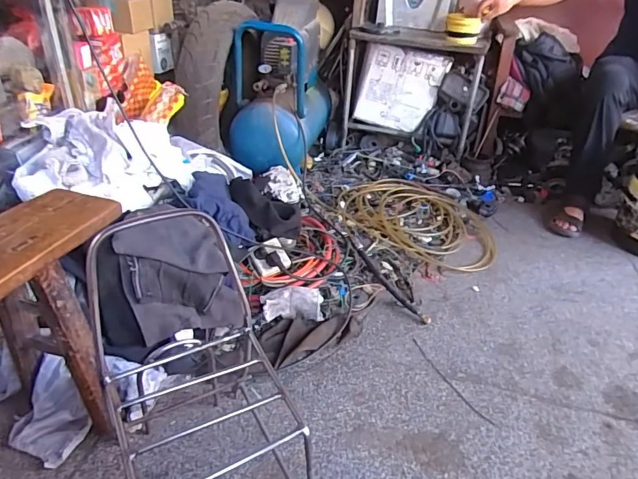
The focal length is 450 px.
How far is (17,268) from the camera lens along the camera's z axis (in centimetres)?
60.1

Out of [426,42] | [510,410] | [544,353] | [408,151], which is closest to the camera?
[510,410]

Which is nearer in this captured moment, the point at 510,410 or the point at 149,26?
the point at 510,410

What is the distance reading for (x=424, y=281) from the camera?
1.282m

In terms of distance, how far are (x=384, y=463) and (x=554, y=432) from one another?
0.354 metres

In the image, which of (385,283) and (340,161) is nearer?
(385,283)

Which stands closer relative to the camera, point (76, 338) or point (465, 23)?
point (76, 338)

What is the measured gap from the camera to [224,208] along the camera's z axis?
1.096 metres

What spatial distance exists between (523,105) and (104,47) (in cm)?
141.1

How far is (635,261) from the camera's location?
1421 mm

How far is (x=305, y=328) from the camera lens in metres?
1.064

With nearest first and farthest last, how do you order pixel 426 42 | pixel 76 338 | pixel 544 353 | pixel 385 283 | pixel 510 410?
pixel 76 338, pixel 510 410, pixel 544 353, pixel 385 283, pixel 426 42

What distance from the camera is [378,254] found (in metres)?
1.306

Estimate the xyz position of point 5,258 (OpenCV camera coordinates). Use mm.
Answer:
(-426, 25, 617)

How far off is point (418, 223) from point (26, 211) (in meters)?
1.088

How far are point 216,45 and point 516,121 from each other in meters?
1.144

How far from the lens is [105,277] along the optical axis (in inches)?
34.90

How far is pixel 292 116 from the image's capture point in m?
1.515

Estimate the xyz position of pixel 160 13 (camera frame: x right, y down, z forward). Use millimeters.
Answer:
(-472, -672, 1350)

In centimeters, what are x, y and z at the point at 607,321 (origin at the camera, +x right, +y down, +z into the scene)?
(75.3, 21.3, 118.4)

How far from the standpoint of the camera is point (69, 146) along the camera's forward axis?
1009 mm

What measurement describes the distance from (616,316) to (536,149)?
79.8 centimetres

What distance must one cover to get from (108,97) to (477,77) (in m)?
1.234
